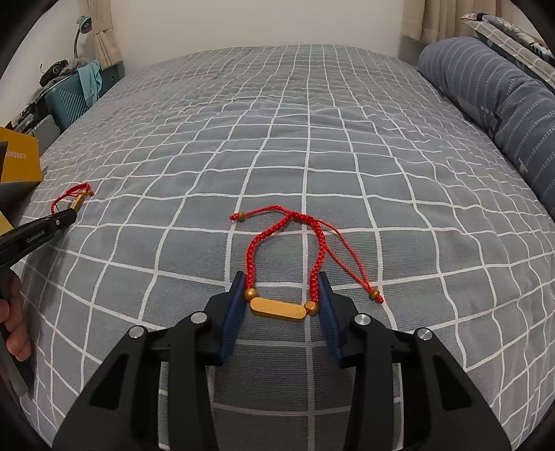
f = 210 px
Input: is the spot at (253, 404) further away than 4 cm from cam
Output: Yes.
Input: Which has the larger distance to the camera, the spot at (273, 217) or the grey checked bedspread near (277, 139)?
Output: The grey checked bedspread near (277, 139).
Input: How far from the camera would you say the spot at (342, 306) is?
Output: About 8.0 cm.
